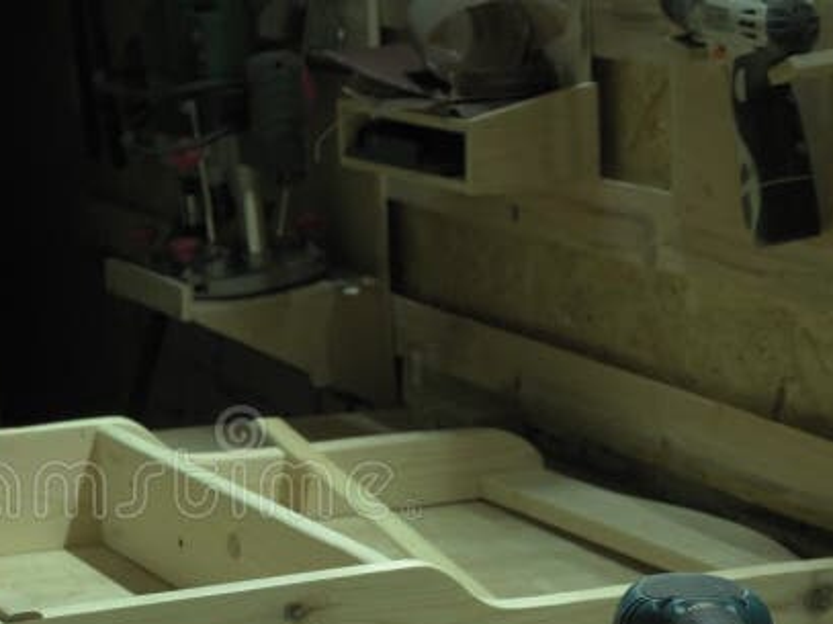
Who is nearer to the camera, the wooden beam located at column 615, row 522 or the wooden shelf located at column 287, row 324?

wooden beam

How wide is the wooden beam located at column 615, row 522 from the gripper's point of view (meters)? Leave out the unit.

0.04

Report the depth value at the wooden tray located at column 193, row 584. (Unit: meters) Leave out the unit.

2.04

